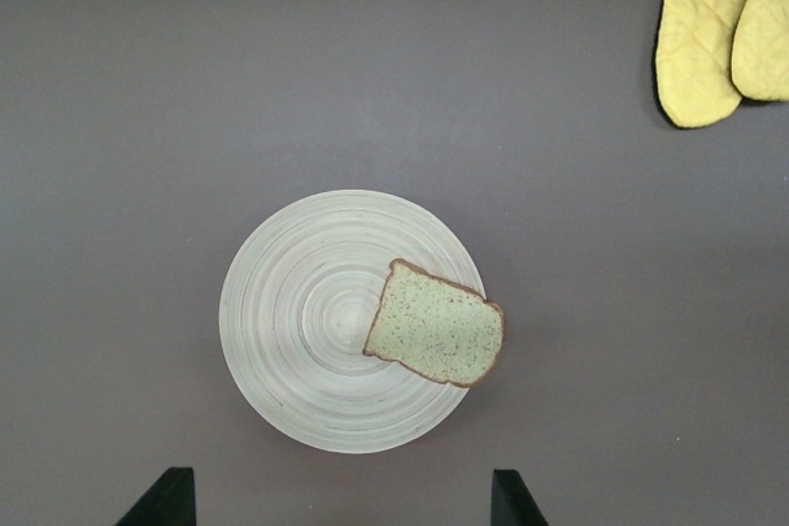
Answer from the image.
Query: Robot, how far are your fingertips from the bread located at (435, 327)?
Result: roughly 15.5 in
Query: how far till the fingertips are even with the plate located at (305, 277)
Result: roughly 16.6 in
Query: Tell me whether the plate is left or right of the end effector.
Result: left
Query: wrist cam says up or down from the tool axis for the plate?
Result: up
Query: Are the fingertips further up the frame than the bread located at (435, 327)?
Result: no
